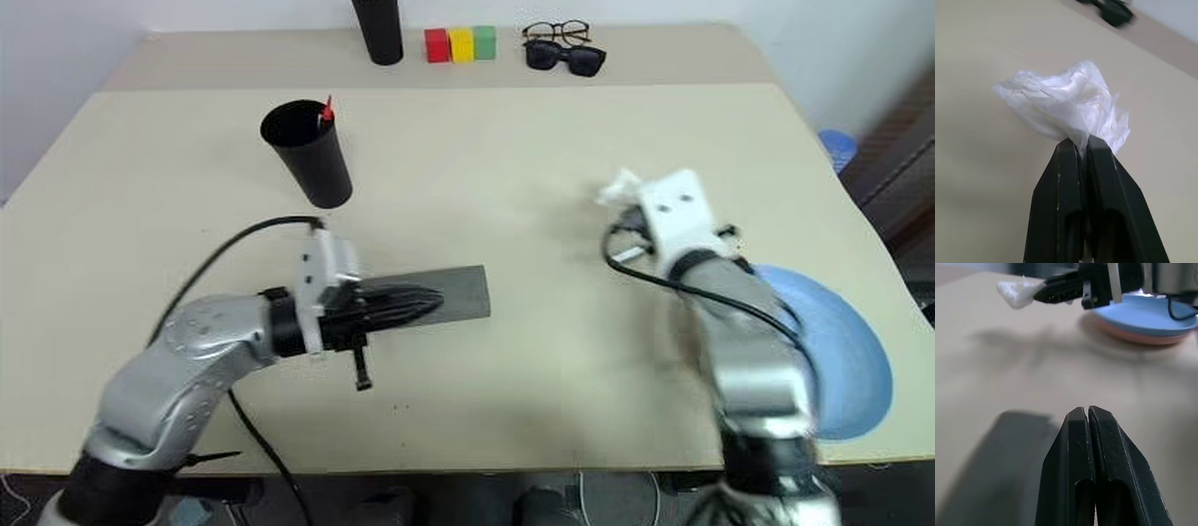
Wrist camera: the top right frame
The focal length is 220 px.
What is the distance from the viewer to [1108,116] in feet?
0.37

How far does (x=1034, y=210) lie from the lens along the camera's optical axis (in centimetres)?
6.0

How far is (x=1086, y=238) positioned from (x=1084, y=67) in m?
0.08

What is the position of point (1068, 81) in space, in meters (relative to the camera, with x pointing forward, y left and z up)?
(0.103, -0.001, 0.024)

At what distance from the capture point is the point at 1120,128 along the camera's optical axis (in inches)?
4.62

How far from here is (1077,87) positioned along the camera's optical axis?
10.6cm

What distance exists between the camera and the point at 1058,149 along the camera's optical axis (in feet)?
0.25

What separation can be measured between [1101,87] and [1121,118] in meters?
0.02

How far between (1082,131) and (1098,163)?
0.057 ft

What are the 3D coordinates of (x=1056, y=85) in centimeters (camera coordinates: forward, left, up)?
(9.8, 0.5, 2.1)

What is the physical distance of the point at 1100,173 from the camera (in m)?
0.07

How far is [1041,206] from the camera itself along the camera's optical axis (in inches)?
2.39

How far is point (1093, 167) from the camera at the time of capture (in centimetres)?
6.9

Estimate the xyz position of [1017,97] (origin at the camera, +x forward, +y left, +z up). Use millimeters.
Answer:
(93, 21, 15)

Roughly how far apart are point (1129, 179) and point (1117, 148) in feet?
0.16

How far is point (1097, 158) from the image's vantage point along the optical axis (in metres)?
0.07
